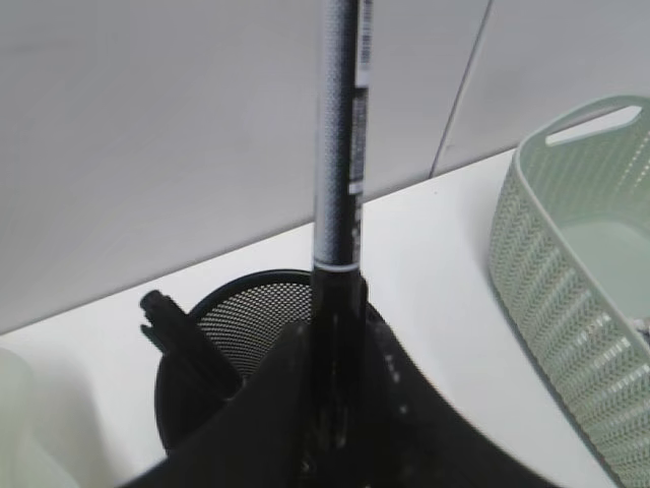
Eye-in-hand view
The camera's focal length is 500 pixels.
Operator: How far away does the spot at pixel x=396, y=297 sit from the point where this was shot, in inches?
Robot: approx. 11.7in
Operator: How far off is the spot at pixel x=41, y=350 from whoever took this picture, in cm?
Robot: approx. 26.4cm
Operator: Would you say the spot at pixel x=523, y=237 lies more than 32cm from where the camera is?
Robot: no
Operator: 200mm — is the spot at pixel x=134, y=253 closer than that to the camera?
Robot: no
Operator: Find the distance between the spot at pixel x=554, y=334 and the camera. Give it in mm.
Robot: approx. 242mm
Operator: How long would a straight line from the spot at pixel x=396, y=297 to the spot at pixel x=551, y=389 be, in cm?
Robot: approx. 9.5cm
